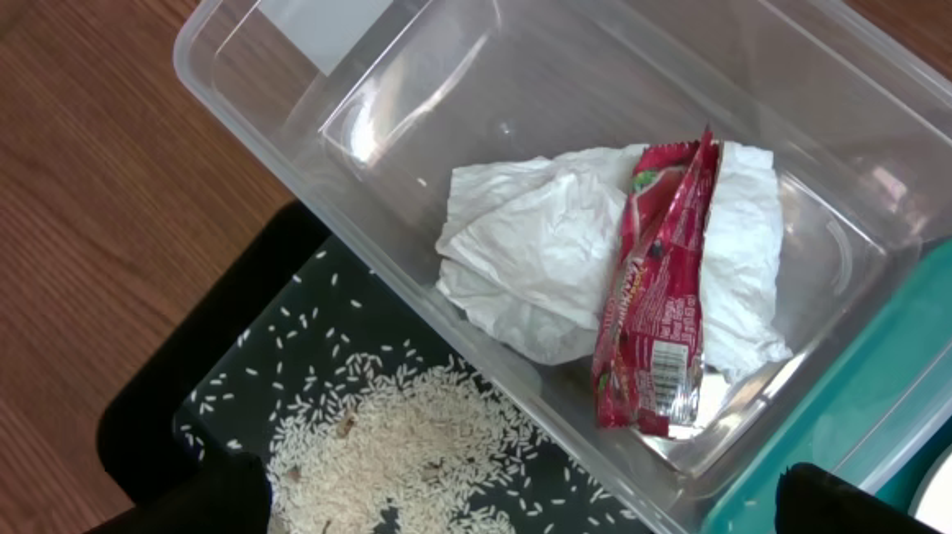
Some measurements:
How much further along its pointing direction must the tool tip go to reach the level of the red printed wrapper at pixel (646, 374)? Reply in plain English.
The red printed wrapper at pixel (646, 374) is 127 mm ahead.
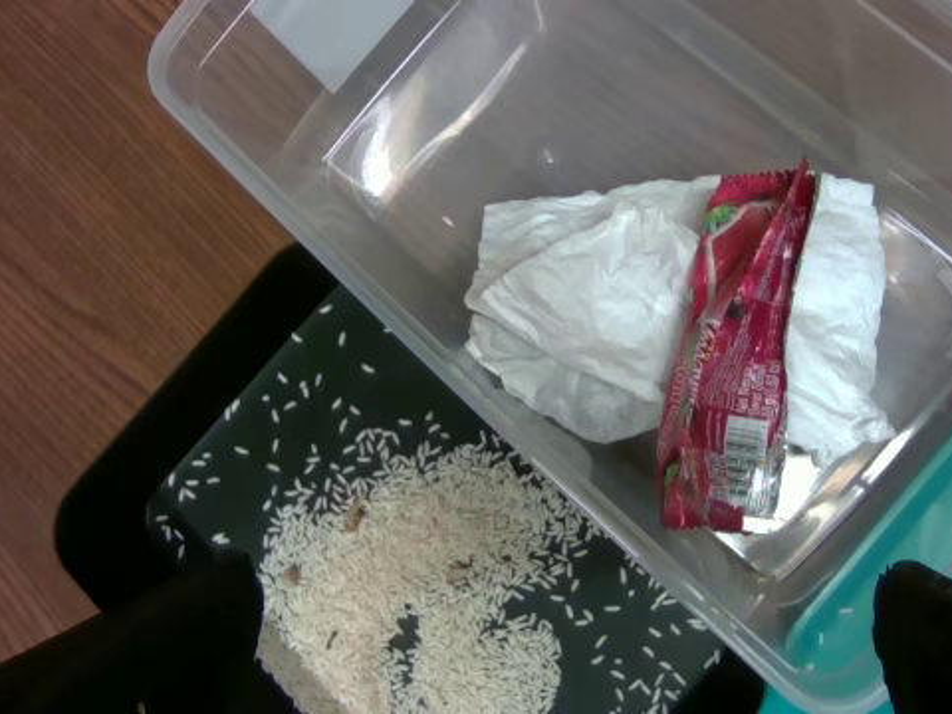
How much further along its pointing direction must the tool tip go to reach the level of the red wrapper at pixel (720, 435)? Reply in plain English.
The red wrapper at pixel (720, 435) is 132 mm ahead.
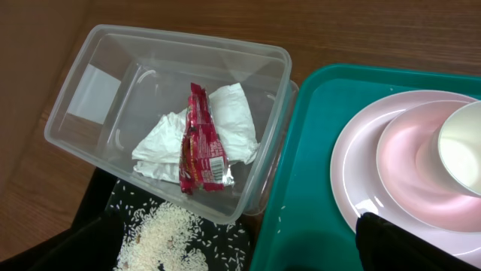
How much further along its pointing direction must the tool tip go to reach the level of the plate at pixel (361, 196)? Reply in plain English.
The plate at pixel (361, 196) is 146 mm ahead.
